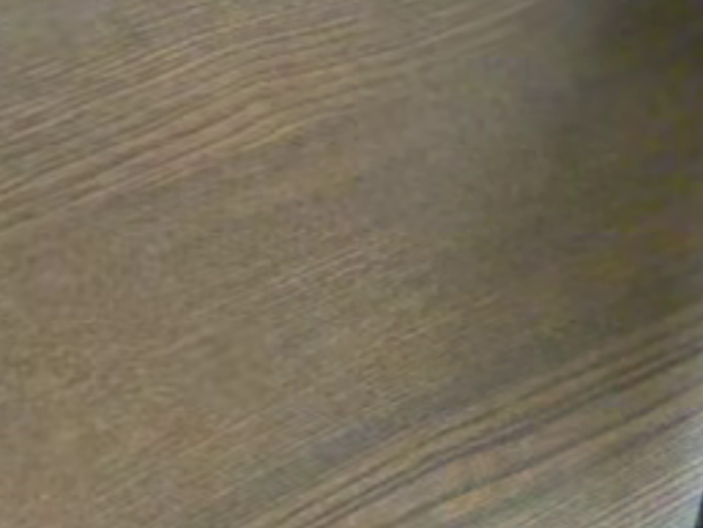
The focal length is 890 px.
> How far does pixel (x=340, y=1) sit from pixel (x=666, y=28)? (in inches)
6 inches
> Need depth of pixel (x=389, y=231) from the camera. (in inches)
14 inches
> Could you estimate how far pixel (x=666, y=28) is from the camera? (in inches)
16 inches
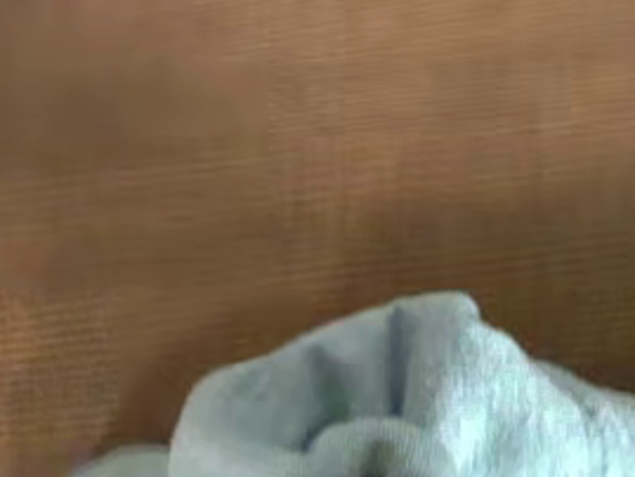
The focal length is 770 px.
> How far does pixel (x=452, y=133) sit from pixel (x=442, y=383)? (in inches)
4 inches
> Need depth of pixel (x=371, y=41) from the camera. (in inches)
7 inches
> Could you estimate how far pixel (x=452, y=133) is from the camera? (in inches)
7 inches
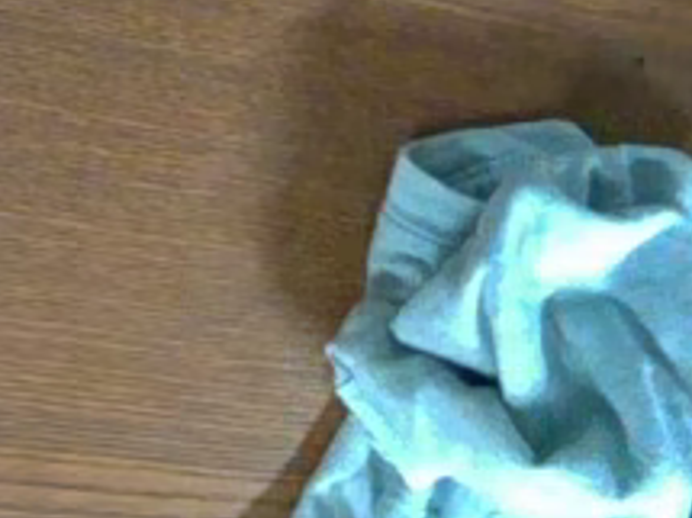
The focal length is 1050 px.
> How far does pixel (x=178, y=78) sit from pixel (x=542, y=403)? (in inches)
5 inches
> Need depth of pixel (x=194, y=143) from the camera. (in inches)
11 inches
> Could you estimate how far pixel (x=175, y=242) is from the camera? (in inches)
11 inches
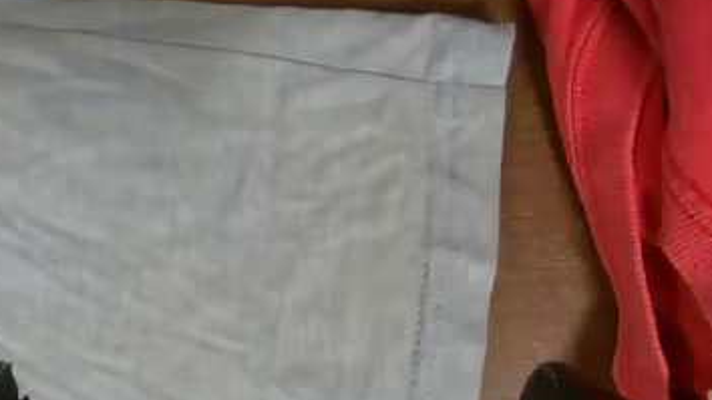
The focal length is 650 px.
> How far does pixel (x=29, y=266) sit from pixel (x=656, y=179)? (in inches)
7 inches
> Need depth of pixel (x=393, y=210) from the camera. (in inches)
8 inches
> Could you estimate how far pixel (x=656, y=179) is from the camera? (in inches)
7 inches
